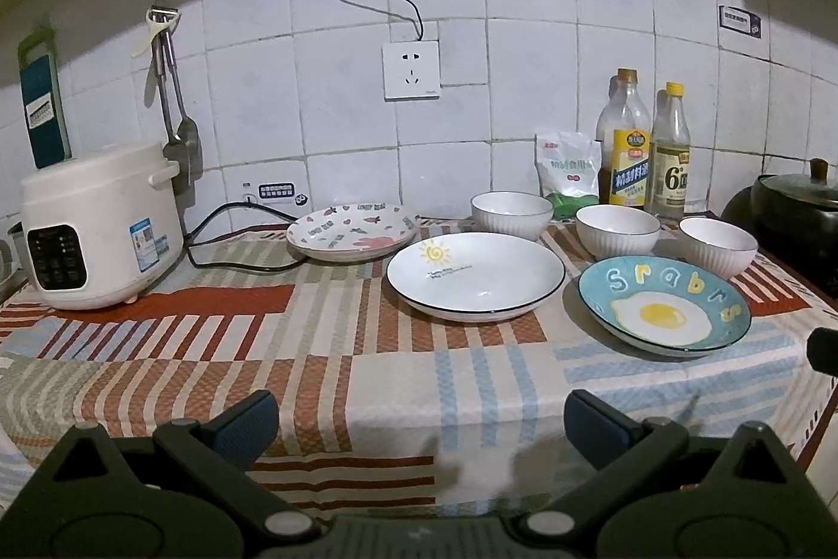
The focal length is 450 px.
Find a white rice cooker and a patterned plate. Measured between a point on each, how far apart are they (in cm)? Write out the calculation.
White rice cooker: pixel (100, 218), depth ≈ 46.2 cm
Patterned plate: pixel (346, 232), depth ≈ 69.9 cm
Offset across the image ≈ 29.3 cm
Depth offset = 69.9 - 46.2 = 23.7 cm
Straight-line distance = √(offset across the image² + depth offset²) = √(29.3² + 23.7²) = 37.7 cm
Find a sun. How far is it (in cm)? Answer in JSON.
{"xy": [436, 253], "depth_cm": 57.7}
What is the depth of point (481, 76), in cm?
64.7
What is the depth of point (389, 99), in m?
0.66
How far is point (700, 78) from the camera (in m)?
0.63
